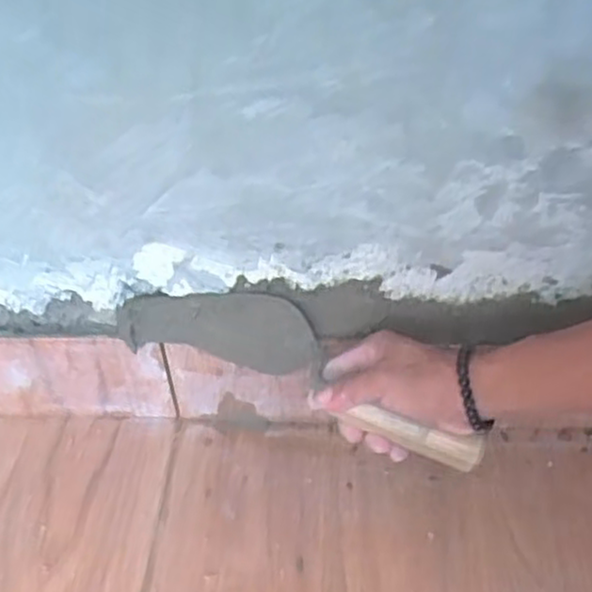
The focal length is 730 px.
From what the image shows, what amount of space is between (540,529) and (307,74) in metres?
0.391

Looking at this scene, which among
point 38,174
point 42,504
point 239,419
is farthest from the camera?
point 239,419

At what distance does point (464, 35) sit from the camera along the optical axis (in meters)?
0.426

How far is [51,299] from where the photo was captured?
0.597 m

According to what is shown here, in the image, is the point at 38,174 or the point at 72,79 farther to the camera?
the point at 38,174

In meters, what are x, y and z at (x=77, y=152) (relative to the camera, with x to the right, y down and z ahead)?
(-0.144, -0.093, 0.496)

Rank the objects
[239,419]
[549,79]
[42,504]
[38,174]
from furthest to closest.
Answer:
1. [239,419]
2. [42,504]
3. [38,174]
4. [549,79]

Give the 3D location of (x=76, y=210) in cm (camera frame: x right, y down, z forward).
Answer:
(-15.5, -5.9, 52.8)

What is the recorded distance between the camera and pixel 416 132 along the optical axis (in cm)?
47.1

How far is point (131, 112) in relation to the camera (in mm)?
473

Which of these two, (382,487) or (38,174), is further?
(382,487)

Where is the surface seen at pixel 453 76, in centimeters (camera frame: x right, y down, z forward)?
(9.2, -12.7, 44.4)

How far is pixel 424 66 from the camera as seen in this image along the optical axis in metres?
0.440

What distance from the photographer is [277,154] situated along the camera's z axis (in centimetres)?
48.7

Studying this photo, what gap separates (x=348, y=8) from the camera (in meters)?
0.427

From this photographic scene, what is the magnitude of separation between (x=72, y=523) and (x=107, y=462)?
2.54 inches

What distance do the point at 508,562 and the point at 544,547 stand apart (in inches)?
1.29

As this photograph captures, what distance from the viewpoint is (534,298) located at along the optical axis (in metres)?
0.550

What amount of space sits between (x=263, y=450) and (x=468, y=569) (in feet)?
0.669

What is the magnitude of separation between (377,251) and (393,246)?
0.041ft

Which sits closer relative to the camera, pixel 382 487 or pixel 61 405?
pixel 382 487

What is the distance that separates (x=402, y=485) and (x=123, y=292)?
280mm

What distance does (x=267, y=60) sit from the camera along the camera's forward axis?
449 mm
